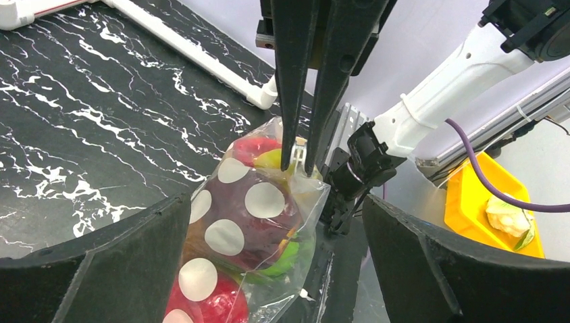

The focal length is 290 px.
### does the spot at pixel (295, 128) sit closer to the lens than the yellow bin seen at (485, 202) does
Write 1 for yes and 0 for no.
1

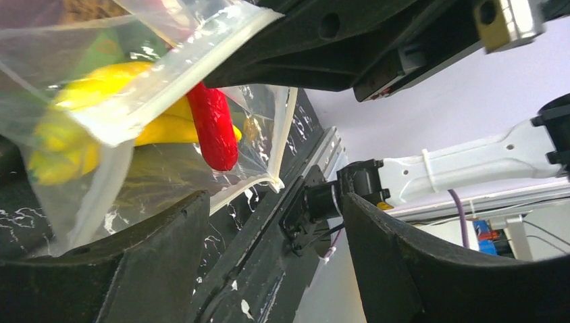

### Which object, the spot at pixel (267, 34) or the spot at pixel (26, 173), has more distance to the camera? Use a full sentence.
Of the spot at pixel (267, 34) and the spot at pixel (26, 173), the more remote from the camera is the spot at pixel (26, 173).

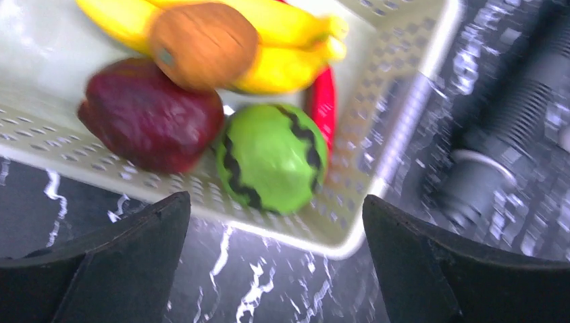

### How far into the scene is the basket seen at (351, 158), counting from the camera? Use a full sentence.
The camera is separated from the basket seen at (351, 158) by 0.24 m.

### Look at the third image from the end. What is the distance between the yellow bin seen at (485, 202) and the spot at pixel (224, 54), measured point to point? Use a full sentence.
The segment joining the yellow bin seen at (485, 202) and the spot at pixel (224, 54) has a length of 0.79 m.

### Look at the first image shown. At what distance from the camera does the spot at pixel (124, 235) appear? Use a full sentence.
Relative to the camera, the spot at pixel (124, 235) sits at a depth of 0.09 m.

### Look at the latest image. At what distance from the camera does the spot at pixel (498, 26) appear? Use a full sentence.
The z-distance from the camera to the spot at pixel (498, 26) is 0.32 m.

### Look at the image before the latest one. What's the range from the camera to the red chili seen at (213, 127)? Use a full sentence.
The camera depth at the red chili seen at (213, 127) is 0.23 m.

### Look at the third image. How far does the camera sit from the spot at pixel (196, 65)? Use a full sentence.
The distance between the lens and the spot at pixel (196, 65) is 0.15 m.

